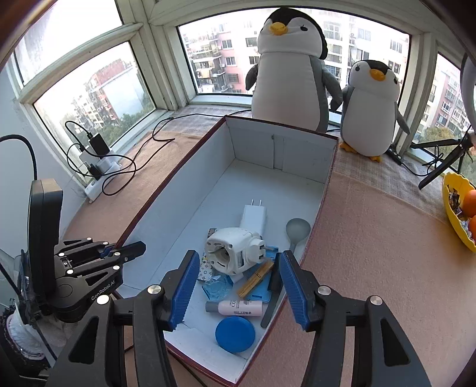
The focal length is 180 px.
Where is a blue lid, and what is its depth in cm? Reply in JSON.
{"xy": [235, 332], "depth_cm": 18.6}
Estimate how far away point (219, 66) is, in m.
0.452
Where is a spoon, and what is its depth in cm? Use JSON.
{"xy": [298, 229], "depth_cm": 26.0}
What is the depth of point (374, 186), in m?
0.284
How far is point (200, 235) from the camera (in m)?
0.283
